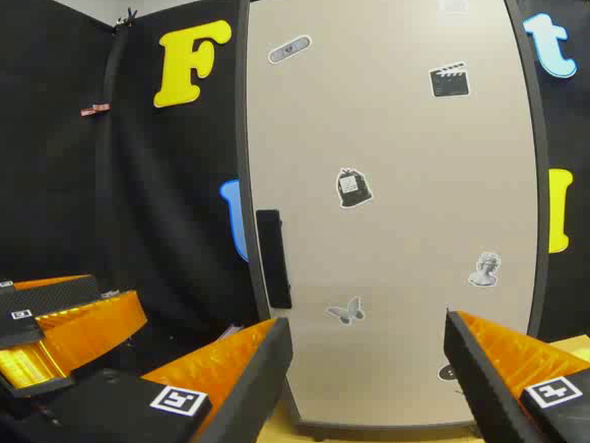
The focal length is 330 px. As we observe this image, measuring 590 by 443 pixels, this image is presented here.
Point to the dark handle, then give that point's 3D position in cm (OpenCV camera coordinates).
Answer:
(273, 258), at (-2.7, 5.2, 39.8)

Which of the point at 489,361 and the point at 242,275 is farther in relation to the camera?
the point at 242,275

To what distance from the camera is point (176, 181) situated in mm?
963

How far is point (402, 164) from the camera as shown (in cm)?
34.2

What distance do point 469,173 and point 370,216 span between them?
0.13 meters

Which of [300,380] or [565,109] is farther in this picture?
[565,109]

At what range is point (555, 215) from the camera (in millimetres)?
724

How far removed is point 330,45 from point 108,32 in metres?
1.13

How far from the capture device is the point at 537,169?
0.29 meters

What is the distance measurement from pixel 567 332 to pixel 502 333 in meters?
1.13

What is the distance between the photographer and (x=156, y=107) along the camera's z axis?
0.94 m

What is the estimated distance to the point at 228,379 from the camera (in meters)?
0.10

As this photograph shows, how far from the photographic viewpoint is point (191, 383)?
94 mm

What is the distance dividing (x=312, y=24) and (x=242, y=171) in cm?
23.3

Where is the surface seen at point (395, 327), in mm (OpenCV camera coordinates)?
(122, 159, 388)

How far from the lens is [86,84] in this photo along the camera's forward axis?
2.899 feet

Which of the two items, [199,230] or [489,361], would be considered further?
[199,230]

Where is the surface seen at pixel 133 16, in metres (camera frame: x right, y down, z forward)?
(-0.697, -0.846, 0.930)
